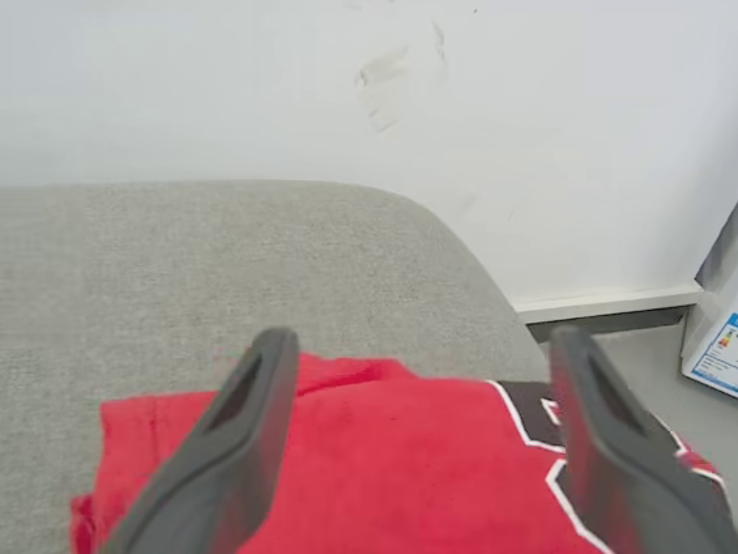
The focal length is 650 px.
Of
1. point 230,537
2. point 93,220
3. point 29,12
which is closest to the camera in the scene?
point 230,537

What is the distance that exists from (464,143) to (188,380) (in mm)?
411

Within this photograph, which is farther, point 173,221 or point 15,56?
point 15,56

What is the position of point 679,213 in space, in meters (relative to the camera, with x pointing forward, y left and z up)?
(0.724, -0.363, 0.076)

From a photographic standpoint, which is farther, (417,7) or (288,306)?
(417,7)

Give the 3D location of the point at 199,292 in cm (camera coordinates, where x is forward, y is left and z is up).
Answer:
(31.7, 8.2, -0.7)

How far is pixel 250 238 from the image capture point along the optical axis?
1.206 feet

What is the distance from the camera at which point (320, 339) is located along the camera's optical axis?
30.2 cm

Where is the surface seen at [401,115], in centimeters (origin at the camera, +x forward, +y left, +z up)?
(57.2, -3.0, 14.4)

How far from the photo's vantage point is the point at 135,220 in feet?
1.197

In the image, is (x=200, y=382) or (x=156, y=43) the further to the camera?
(x=156, y=43)

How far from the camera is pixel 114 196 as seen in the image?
0.385 m

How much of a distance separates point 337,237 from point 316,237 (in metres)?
0.013

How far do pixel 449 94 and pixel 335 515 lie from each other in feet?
1.490

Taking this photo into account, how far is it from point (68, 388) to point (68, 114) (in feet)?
1.042

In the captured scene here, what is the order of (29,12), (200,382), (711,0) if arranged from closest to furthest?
(200,382)
(29,12)
(711,0)

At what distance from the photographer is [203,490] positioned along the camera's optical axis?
0.075 metres

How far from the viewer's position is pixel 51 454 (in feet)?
0.750

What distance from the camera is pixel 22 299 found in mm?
294

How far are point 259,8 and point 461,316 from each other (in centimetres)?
29.7

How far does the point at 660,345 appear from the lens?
0.877m

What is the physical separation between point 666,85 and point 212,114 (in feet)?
1.414

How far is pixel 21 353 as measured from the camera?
26.6cm
